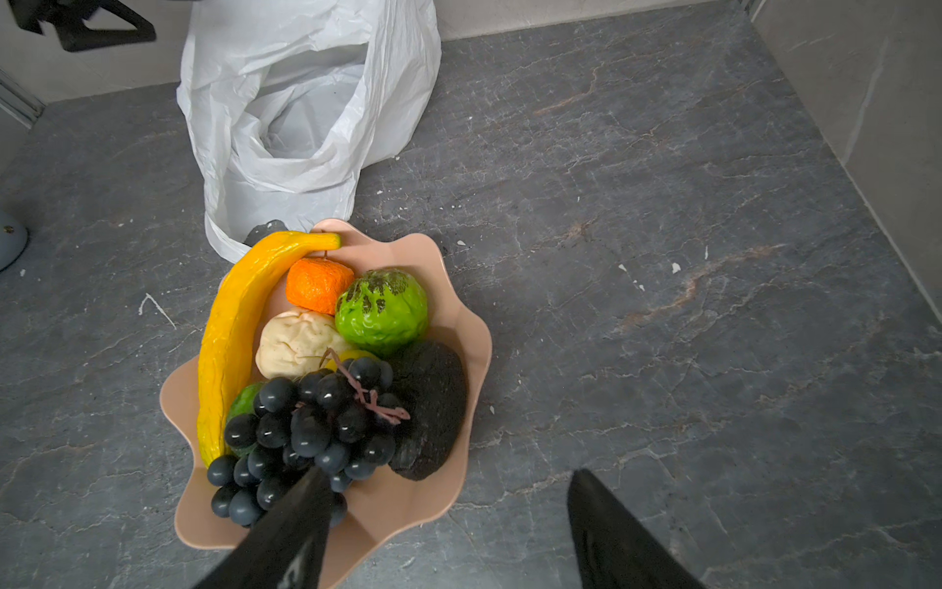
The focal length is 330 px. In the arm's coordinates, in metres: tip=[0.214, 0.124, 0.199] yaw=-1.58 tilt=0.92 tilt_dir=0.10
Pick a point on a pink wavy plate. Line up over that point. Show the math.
Pink wavy plate: at (471, 327)
Where the gripper would land: (481, 470)
Error right in the picture ≈ -0.001 m
Error up in the picture ≈ 0.093 m
Picture right, in the arm's axes = (cos(yaw), sin(yaw)) = (cos(-1.58), sin(-1.58)) = (-0.009, -1.000)
Picture up, in the arm's axes = (-sin(yaw), cos(yaw)) = (1.000, -0.009)
Move = error right × picture right + error up × picture up = -0.001 × (-0.009, -1.000) + 0.093 × (1.000, -0.009) = (0.093, 0.000) m
Goal = tip + move = (0.214, 0.124) + (0.093, 0.000) = (0.307, 0.124) m
Distance to move = √(0.093² + 0.000²) = 0.093 m
Lined up already (within 0.02 m)? 0.093 ≥ 0.02, so no
